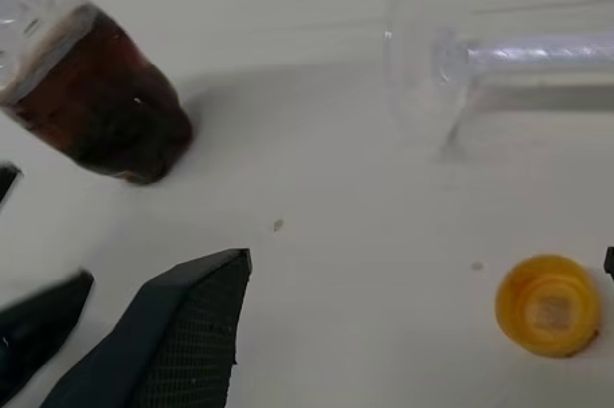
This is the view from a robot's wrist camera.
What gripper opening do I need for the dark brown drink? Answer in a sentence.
To fit around the dark brown drink, the fingers should spread 8.5 cm.
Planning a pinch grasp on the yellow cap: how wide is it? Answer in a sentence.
Edge to edge, the yellow cap spans 3.1 cm.
